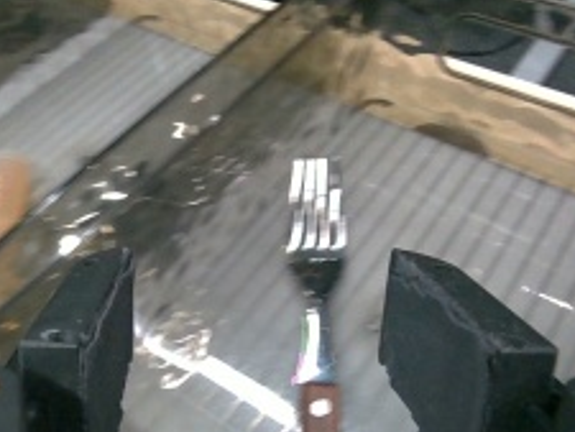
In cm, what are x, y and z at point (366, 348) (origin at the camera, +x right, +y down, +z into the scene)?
(3.1, 5.3, 22.5)

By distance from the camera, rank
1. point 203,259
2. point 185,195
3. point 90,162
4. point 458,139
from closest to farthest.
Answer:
1. point 90,162
2. point 185,195
3. point 203,259
4. point 458,139

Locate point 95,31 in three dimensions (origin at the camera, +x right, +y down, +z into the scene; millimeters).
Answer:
(-127, -122, 361)

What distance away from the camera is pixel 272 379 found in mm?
214

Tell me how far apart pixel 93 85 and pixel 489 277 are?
0.244 metres

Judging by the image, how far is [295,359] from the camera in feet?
0.720

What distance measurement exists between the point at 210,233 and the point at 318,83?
0.288 ft

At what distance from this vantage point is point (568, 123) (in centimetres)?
27.0

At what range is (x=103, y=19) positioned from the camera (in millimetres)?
366

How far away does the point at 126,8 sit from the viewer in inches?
14.61

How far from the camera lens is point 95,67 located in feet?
1.127

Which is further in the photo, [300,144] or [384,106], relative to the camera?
[384,106]

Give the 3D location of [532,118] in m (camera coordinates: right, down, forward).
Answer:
(0.111, -0.044, 0.277)

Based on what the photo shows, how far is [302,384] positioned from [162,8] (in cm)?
26.3

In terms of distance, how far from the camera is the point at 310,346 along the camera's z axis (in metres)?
0.223

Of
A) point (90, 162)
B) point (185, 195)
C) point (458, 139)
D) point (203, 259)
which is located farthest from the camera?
point (458, 139)

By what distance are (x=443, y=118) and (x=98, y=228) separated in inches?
7.43

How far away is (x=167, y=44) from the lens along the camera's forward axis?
359mm

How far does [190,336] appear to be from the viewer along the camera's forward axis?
0.224m

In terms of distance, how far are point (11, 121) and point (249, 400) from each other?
0.222 metres

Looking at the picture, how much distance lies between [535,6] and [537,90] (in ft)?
0.122

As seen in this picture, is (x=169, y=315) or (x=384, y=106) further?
(x=384, y=106)
